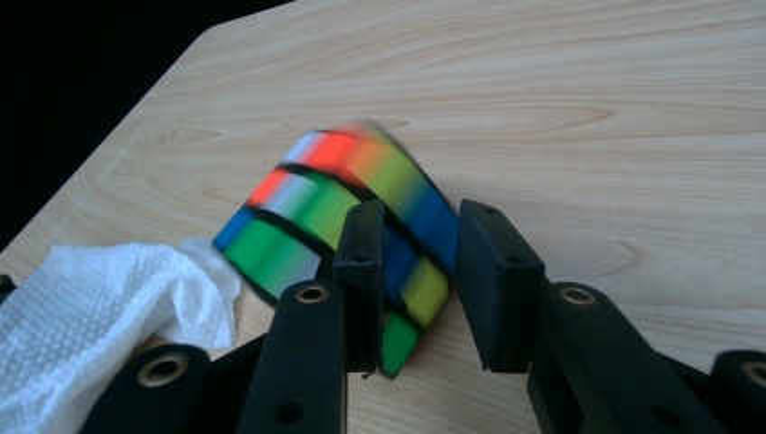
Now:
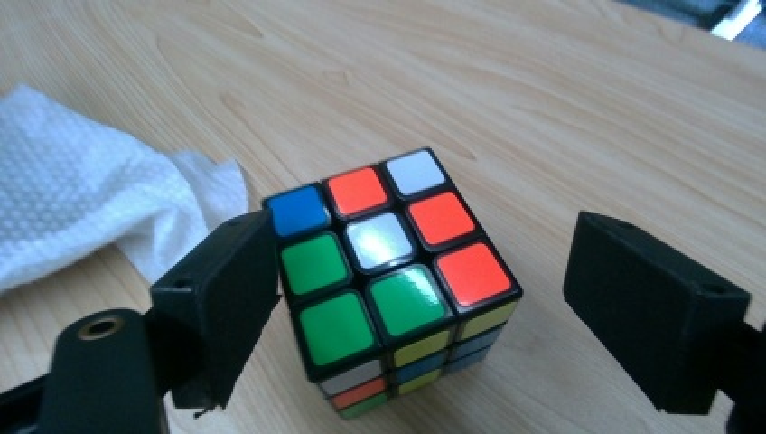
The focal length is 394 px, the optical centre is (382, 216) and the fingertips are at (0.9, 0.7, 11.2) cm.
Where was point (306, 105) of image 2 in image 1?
[265, 162]
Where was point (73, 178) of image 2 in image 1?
[103, 291]
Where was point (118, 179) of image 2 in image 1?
[135, 278]
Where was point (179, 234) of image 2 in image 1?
[193, 296]
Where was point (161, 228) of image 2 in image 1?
[177, 296]
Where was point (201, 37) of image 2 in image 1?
[177, 160]
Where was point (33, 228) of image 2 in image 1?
[86, 339]
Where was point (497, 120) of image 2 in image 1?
[414, 85]
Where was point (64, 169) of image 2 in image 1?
[95, 288]
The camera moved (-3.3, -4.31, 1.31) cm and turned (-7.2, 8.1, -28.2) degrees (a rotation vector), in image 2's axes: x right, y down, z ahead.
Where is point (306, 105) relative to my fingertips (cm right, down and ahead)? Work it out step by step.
In image 1: (265, 162)
Lens distortion: small
Without the rotation = (265, 162) rotated by (7.2, -8.1, 28.2) degrees = (255, 40)
Shift in y = 40 - 105 = -65 px
Pixels from centre = 40 - 216 = -176 px
Depth = (focal length * move down - pixels from centre * move ahead) / shift = (394 * (-4.31) - (-176) * 1.31) / (-65) = (-1698.14 - (-230.56)) / (-65) = -1467.58 / (-65) = 22.6 cm
Right of the camera = (x - centre x) * depth / focal length = (306 - 382) * 22.6 / 394 = -4.4 cm
Down from the camera = (y - centre y) * depth / focal length = (105 - 216) * 22.6 / 394 = -6.4 cm
Offset = (right, down, depth) - fingertips = (-4.4, -6.4, 22.6) - (0.9, 0.7, 11.2) = (-5.3, -7.1, 11.4) cm
Between the fingers? no
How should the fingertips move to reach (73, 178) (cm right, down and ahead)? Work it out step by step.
In image 1: (103, 291)
Lens distortion: small
Without the rotation = (103, 291) rotated by (7.2, -8.1, 28.2) degrees = (19, 76)
Shift in y = 76 - 178 = -102 px
Pixels from centre = 76 - 216 = -140 px
Depth = (focal length * move down - pixels from centre * move ahead) / shift = (394 * (-4.31) - (-140) * 1.31) / (-102) = (-1698.14 - (-183.4)) / (-102) = -1514.74 / (-102) = 14.9 cm
Right of the camera = (x - centre x) * depth / focal length = (73 - 382) * 14.9 / 394 = -11.7 cm
Down from the camera = (y - centre y) * depth / focal length = (178 - 216) * 14.9 / 394 = -1.4 cm
Offset = (right, down, depth) - fingertips = (-11.7, -1.4, 14.9) - (0.9, 0.7, 11.2) = (-12.6, -2.1, 3.7) cm
Between the fingers? no
